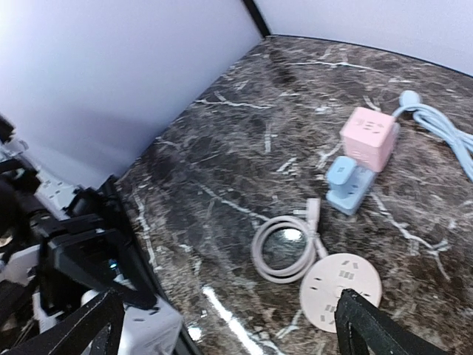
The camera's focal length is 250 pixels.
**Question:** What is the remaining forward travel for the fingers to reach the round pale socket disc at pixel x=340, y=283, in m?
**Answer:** 0.127 m

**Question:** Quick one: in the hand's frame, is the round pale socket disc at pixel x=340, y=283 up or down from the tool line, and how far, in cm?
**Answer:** Down by 14.4 cm

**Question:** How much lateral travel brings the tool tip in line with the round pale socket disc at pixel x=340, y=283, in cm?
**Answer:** Right by 13.3 cm

